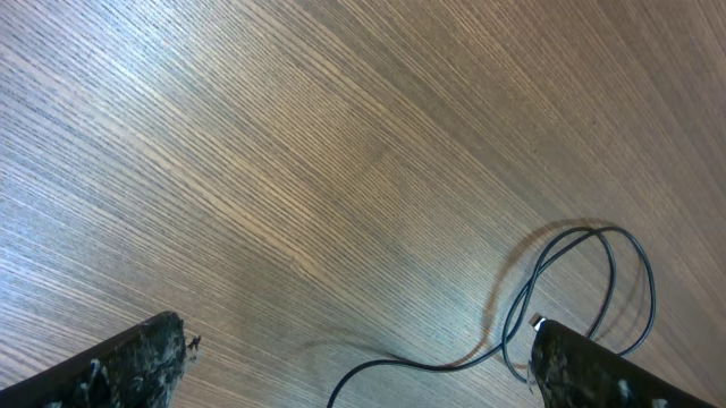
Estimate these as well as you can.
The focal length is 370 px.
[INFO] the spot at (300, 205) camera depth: 9.1 inches
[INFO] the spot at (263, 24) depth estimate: 7.9 inches
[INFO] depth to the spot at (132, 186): 7.9 inches
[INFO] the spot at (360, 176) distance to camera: 9.3 inches
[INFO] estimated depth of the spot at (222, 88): 8.0 inches
